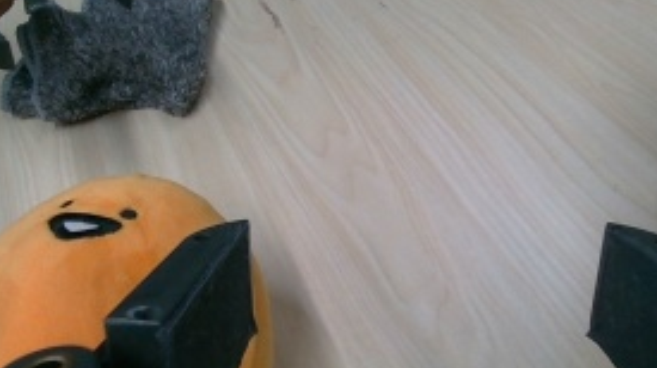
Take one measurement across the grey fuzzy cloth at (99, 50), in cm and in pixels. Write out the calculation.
Real span ≈ 12.6 cm
Opposite edges: (22, 54), (206, 45)
Apparent span = √((206 − 22)² + (54 − 45)²) = 184 px
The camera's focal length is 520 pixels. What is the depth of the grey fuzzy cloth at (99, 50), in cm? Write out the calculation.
Depth = focal length × real span / apparent span = 520 × 12.6 / 184 = 35.6 cm
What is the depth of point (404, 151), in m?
0.323
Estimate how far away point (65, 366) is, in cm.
6.3
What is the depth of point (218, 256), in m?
0.085
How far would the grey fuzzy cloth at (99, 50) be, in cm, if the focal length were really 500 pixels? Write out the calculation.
Depth = focal length × real span / apparent span = 500 × 12.6 / 184 = 34.2 cm
